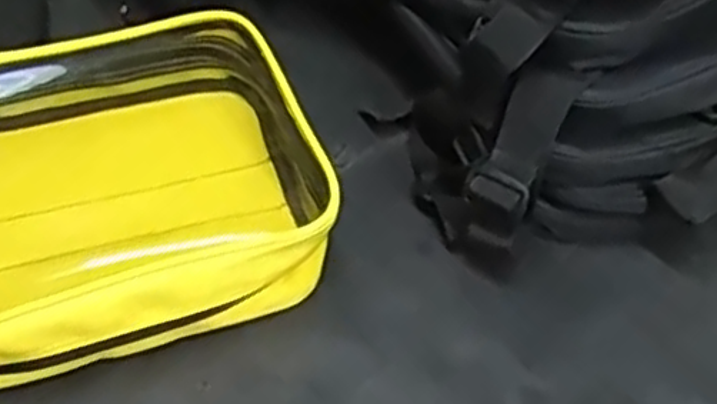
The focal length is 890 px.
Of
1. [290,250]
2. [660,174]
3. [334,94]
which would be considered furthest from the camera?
[334,94]

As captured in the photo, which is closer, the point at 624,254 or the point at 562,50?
the point at 562,50

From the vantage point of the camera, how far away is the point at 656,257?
51.8cm

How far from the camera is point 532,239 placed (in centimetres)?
51.9

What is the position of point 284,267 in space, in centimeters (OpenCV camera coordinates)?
(-3.6, 3.2, 43.7)

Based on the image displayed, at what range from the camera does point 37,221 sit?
49.3 centimetres

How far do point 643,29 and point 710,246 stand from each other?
0.144m

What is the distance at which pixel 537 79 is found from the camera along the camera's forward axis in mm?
464

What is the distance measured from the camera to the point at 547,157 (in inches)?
18.10

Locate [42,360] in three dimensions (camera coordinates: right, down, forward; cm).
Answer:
(-14.6, 7.3, 40.9)

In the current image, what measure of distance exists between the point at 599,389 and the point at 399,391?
0.106 meters

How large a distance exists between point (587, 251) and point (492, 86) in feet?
0.398

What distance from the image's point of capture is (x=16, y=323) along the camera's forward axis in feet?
1.268

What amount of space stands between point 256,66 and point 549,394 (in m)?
0.232

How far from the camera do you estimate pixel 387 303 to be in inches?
19.20

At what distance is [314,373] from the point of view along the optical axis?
453mm

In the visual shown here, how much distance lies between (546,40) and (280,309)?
19.4 centimetres

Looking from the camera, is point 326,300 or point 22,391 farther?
point 326,300

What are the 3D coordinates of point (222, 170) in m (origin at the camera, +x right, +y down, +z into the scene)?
(-0.081, -0.019, 0.525)

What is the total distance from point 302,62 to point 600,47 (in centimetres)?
20.1

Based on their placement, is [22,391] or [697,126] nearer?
[22,391]

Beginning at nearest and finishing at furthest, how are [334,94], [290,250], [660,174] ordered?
[290,250], [660,174], [334,94]

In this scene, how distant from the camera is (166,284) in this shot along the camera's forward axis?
0.412 metres
